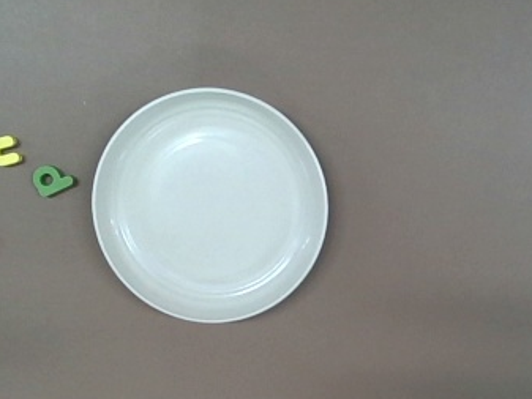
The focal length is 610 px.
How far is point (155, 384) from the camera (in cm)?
57.7
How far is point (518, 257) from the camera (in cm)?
54.9
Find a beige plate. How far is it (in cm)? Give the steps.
Location: (209, 204)
Edge pixels: (92, 206), (329, 206)
Span in the image = 329 - 92 = 237 px
Physical span: about 20.1 cm
Distance from the camera = focal length * physical span / span in the image = 610 * 20.1 / 237 = 51.7 cm
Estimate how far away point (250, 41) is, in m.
0.51
